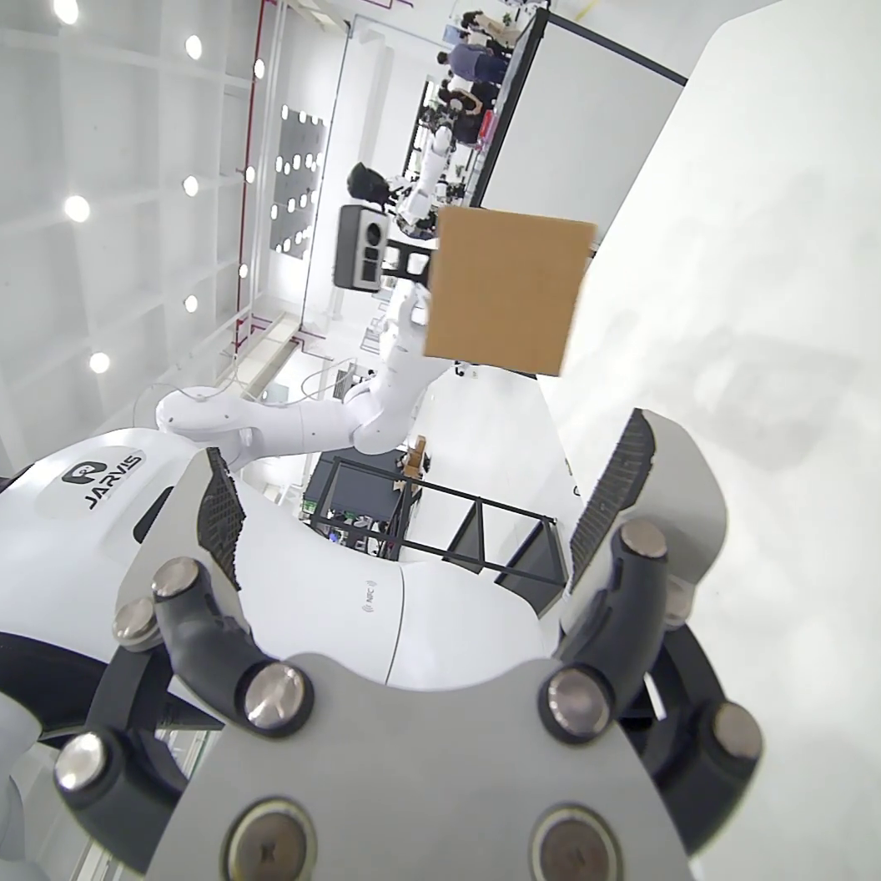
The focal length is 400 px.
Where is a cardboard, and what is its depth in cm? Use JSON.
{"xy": [505, 276], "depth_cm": 21.7}
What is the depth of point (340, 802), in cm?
4.8
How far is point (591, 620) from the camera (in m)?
0.069
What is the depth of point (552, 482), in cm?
215.7
